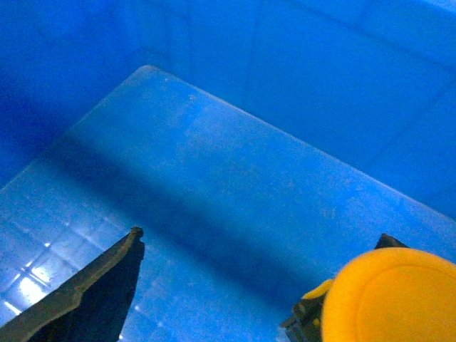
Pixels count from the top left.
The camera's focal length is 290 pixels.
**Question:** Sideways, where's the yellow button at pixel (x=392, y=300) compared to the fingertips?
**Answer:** 0.028 m right

